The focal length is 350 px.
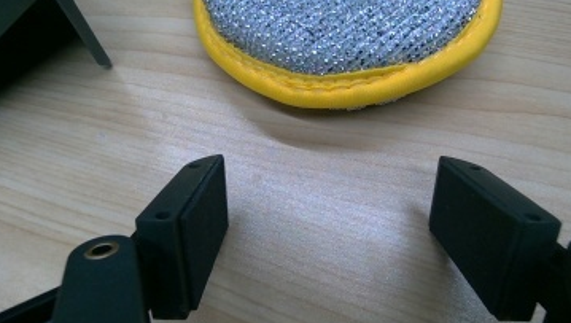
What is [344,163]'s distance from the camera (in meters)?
0.117

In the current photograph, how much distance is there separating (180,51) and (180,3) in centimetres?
3.1

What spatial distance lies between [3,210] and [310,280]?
10.0 cm

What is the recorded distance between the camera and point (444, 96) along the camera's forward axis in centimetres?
12.9

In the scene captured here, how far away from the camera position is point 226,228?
107 mm

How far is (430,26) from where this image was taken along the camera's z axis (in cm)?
10.8

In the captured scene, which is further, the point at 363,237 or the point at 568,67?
the point at 568,67

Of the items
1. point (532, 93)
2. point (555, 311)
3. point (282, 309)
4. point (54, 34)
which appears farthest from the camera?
point (54, 34)

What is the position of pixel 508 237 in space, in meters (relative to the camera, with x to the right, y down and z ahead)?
(0.042, 0.014, 0.063)

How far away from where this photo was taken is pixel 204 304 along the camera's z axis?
0.320ft

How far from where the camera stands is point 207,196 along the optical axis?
7.8 centimetres

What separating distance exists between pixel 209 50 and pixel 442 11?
0.082m

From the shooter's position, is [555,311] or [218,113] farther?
[218,113]

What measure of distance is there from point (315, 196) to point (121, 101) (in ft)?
0.271

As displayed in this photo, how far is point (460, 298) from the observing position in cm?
9.5

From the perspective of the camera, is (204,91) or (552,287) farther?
(204,91)

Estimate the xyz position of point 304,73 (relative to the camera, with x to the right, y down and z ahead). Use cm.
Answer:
(0.6, -2.8, 11.0)

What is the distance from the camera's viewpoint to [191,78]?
13.8cm

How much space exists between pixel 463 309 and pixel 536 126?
0.074m

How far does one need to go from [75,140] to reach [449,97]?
0.453 ft

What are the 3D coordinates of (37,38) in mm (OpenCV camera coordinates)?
(-106, -52, 153)

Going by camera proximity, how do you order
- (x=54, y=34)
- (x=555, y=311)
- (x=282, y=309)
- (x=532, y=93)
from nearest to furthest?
1. (x=555, y=311)
2. (x=282, y=309)
3. (x=532, y=93)
4. (x=54, y=34)

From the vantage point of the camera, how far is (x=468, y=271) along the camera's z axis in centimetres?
7.5
